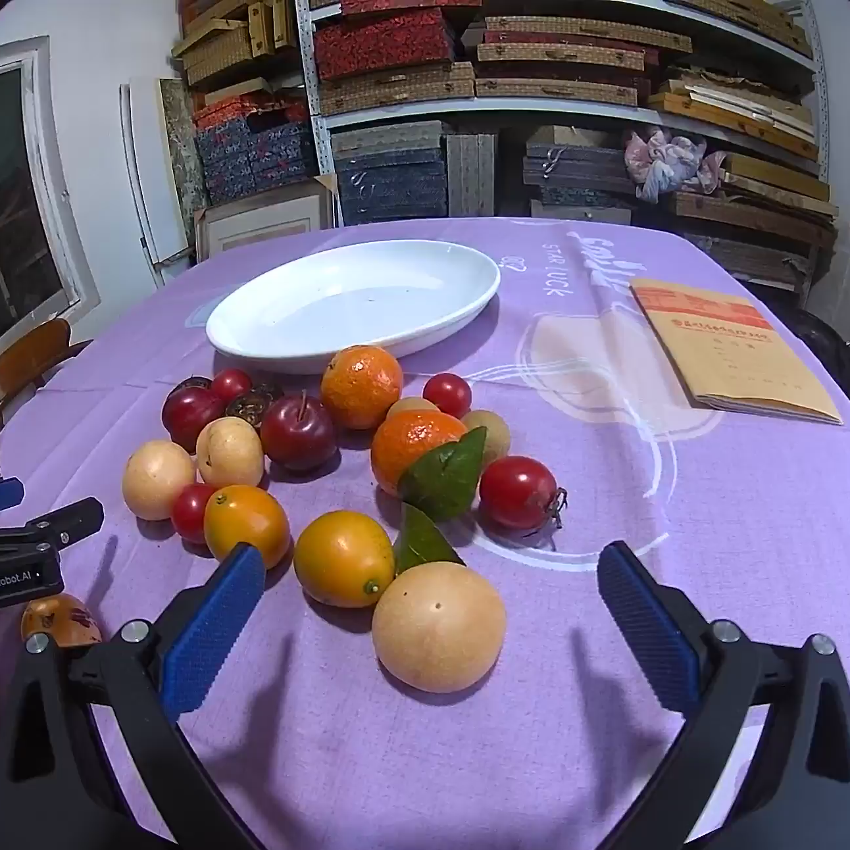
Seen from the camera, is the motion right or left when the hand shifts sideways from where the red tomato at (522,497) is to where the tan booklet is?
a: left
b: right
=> b: right
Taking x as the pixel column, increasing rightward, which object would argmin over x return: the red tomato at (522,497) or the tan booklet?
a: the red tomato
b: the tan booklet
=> a: the red tomato
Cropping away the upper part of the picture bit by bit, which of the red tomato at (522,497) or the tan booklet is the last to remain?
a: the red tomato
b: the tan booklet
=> a: the red tomato
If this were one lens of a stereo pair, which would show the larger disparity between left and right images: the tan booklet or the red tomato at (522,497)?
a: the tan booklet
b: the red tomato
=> b: the red tomato
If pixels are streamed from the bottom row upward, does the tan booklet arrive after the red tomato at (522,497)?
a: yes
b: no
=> a: yes
